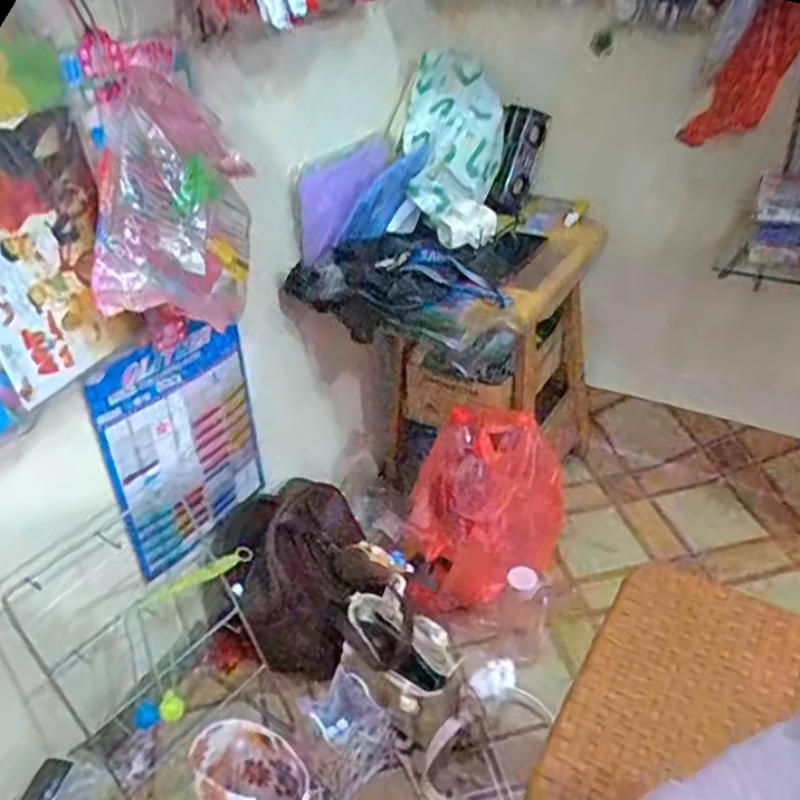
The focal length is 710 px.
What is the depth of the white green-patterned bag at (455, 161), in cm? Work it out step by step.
Endpoints: (456, 51), (447, 247)
True size ≈ 31.0 cm
Apparent size = √((456 − 447)² + (247 − 51)²) = 196 px
Depth = focal length × true size ÷ apparent size = 710 × 31.0 ÷ 196 = 112.3 cm
